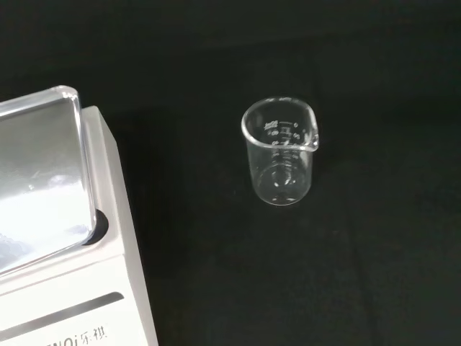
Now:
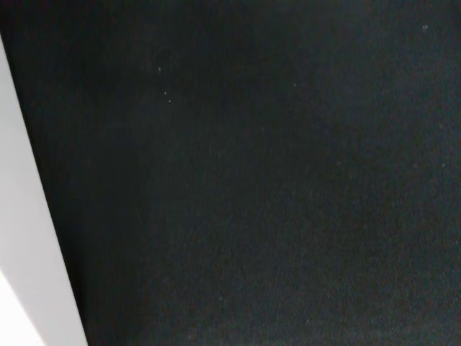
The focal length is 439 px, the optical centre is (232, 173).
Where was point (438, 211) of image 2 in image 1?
[340, 319]
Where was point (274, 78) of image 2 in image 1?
[263, 249]
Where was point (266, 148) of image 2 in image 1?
[257, 283]
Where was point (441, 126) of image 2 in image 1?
[343, 277]
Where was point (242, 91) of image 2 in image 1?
[247, 255]
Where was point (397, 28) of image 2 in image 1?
[323, 229]
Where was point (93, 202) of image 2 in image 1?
[169, 307]
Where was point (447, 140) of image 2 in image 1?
[346, 285]
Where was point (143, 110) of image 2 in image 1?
[198, 262]
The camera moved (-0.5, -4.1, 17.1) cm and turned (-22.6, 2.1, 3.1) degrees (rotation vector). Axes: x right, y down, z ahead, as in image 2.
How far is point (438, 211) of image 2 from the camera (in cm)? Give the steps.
Match in image 1: (340, 319)
Lens distortion: small
Without the rotation = (340, 319) rotated by (22.6, -2.1, -3.1) degrees = (321, 135)
Shift in x = 321 - 438 = -117 px
Pixels from centre = 321 - 232 = 89 px
Depth = (focal length * move right - pixels from centre * move ahead) / shift = (439 * (-0.5) - 89 * 17.1) / (-117) = (-219.5 - 1521.9) / (-117) = -1741.4 / (-117) = 14.9 cm
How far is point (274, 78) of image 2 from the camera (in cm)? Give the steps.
Match in image 1: (263, 249)
Lens distortion: small
Without the rotation = (263, 249) rotated by (22.6, -2.1, -3.1) degrees = (246, 72)
Shift in x = 246 - 274 = -28 px
Pixels from centre = 246 - 232 = 14 px
Depth = (focal length * move right - pixels from centre * move ahead) / shift = (439 * (-0.5) - 14 * 17.1) / (-28) = (-219.5 - 239.4) / (-28) = -458.9 / (-28) = 16.4 cm
